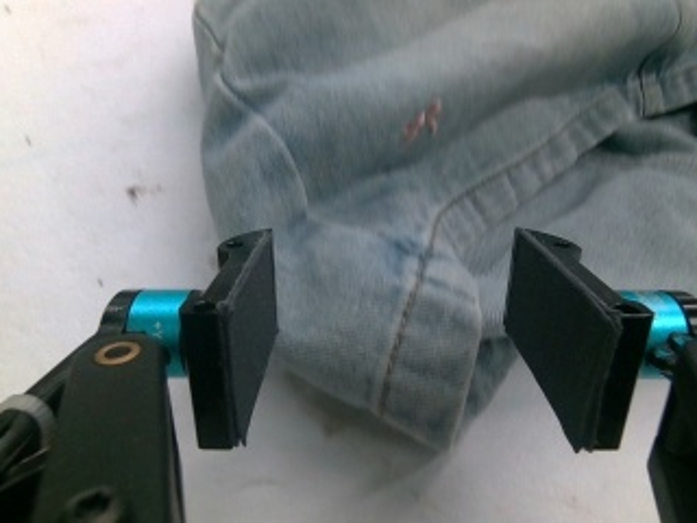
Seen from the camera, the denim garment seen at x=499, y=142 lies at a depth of 7.1 in.
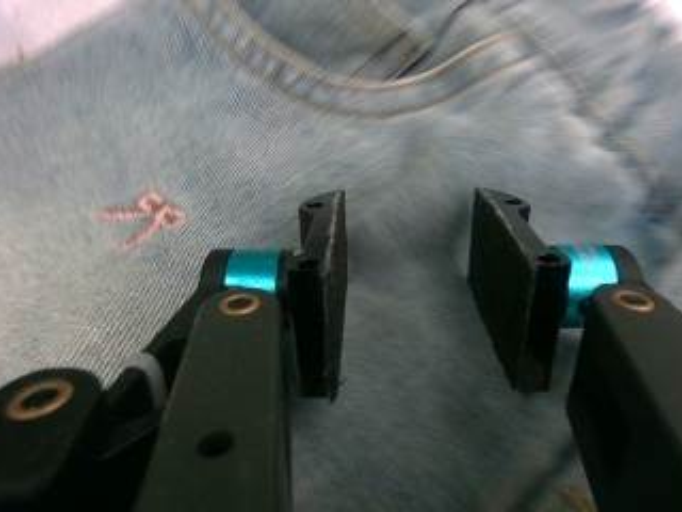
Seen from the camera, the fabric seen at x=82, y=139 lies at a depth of 4.8 in.
